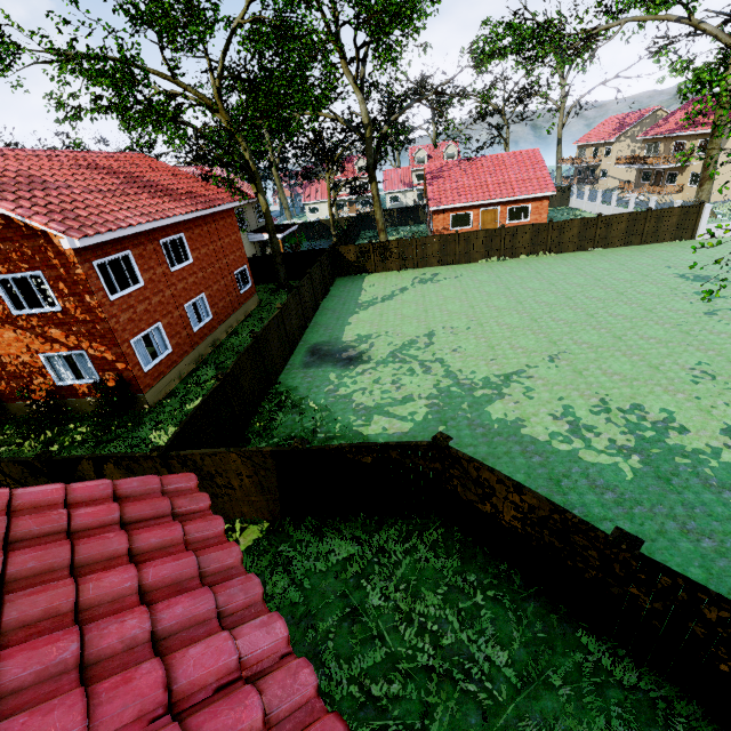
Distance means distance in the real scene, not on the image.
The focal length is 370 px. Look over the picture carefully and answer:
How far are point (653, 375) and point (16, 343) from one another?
23278 millimetres

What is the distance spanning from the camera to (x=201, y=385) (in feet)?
52.2

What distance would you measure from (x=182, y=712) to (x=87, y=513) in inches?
98.3

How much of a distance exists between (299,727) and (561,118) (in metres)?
85.1

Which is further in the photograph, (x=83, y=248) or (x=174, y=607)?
(x=83, y=248)

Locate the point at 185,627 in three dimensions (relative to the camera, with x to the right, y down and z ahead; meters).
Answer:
(-1.62, 2.36, 3.29)

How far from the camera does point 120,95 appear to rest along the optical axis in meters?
15.9

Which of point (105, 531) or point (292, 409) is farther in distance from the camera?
point (292, 409)

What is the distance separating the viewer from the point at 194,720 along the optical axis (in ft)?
8.53

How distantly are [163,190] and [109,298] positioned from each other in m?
8.31

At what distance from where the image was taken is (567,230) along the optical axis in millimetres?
26734

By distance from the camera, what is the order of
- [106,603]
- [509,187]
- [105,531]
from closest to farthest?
[106,603]
[105,531]
[509,187]

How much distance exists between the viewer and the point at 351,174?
6431 centimetres

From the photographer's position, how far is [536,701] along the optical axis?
221 inches

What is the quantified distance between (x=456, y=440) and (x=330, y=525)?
4536 millimetres

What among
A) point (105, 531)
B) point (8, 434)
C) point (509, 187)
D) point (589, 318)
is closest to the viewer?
point (105, 531)

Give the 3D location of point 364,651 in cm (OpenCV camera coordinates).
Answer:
(-1, 509, 650)

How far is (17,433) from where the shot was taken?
13445mm

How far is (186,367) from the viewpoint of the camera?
57.0ft

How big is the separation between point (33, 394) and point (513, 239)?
2959 cm

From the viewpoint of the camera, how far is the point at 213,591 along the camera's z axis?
367 centimetres

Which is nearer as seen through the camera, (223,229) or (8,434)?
(8,434)

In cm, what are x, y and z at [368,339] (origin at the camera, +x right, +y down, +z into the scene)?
(14, -128, 1827)
